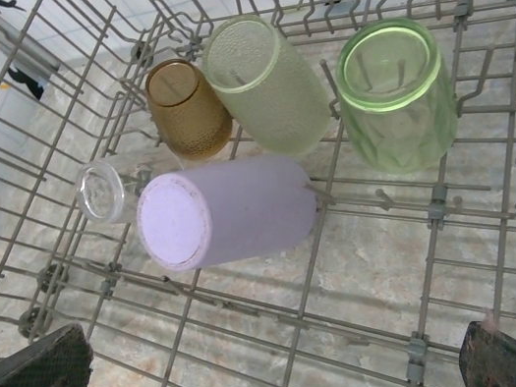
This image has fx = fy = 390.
If the amber cup seen at (194, 122) and the faceted pale green cup seen at (396, 95) were packed into a tray keeping their left-to-right order from the photo, which end would the amber cup seen at (194, 122) go in, right or left? Answer: left
If a tool must reach the faceted pale green cup seen at (396, 95) from the side facing the amber cup seen at (194, 122), is that right or left, from the camera's view? Answer: left
Compared with the amber cup seen at (194, 122), does the faceted pale green cup seen at (396, 95) need the focus ring turned more toward minimum focus? Answer: yes
